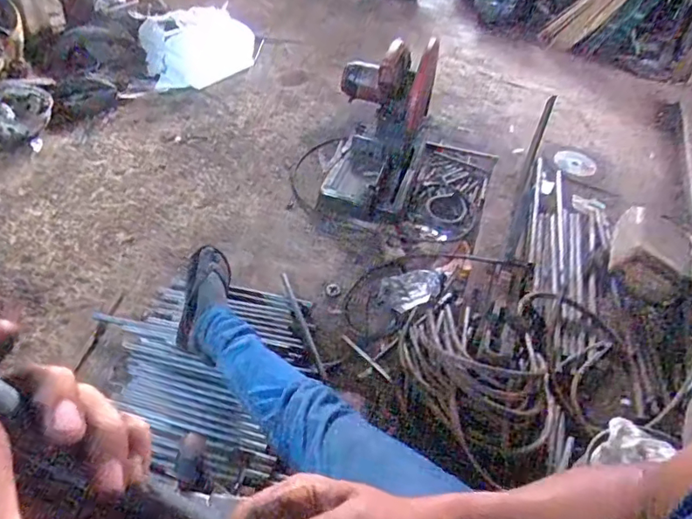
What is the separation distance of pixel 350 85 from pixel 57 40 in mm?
1326

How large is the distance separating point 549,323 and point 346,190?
0.643 metres

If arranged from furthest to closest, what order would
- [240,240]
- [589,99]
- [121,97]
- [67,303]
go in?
[589,99] → [121,97] → [240,240] → [67,303]

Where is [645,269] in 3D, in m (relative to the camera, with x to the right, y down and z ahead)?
(0.768, 0.026, 1.344)

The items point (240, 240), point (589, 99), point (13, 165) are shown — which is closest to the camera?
point (240, 240)

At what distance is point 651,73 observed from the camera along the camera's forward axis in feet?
8.080

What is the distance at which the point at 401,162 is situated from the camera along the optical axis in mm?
1597

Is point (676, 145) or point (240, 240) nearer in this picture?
point (240, 240)

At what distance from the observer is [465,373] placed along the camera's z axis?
3.189 ft

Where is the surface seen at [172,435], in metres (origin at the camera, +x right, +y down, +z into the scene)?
(-0.329, 0.333, 0.937)

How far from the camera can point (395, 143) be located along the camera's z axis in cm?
158.5

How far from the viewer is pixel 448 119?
1.935 meters

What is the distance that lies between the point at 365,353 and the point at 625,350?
2.088 feet

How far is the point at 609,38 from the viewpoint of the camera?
7.960ft

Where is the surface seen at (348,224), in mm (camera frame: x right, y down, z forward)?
(5, -101, 1440)

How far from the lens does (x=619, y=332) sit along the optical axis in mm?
1278

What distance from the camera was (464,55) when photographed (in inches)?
91.09

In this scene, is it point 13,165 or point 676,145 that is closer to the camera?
point 13,165

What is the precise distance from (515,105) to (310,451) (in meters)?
1.781

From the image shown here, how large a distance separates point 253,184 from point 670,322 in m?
1.197

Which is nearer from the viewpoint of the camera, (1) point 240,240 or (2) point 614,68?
(1) point 240,240

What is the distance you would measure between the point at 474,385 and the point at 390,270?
16.55 inches

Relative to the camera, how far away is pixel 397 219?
1.463 metres
